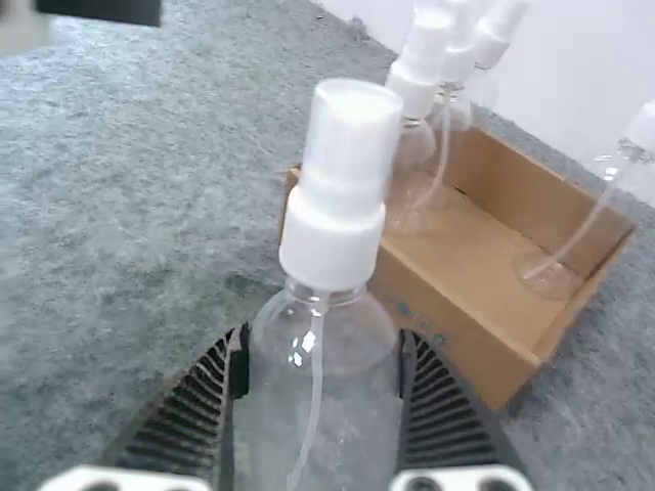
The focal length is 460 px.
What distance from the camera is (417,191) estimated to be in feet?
1.099

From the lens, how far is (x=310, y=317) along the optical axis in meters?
0.112

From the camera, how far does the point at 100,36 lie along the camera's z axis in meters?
0.407

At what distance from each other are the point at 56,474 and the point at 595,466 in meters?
0.246

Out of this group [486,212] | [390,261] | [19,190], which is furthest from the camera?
[486,212]

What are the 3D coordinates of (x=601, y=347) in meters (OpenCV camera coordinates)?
(0.162, 0.062, 0.285)

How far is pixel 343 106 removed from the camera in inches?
3.27

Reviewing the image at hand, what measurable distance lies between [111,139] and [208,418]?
0.918 ft

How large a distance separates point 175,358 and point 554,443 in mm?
193

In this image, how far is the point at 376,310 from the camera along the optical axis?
0.121m

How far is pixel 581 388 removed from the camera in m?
0.262

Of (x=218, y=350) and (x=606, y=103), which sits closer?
(x=218, y=350)

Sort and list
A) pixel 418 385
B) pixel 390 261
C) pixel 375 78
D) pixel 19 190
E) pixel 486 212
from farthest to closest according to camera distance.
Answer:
pixel 375 78, pixel 486 212, pixel 19 190, pixel 390 261, pixel 418 385

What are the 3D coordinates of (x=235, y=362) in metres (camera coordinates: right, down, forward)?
(-0.025, 0.029, 0.115)

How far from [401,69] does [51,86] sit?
283 millimetres

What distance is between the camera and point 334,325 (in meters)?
0.112

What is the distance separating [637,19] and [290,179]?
325 millimetres

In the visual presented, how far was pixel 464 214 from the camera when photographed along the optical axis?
34.1 centimetres

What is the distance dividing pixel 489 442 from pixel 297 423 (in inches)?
2.08

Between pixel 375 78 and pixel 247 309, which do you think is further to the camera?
pixel 375 78

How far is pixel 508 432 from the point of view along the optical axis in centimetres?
23.3

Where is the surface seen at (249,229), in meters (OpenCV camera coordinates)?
(-0.055, -0.011, 0.287)

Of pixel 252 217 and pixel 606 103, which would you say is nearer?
pixel 252 217
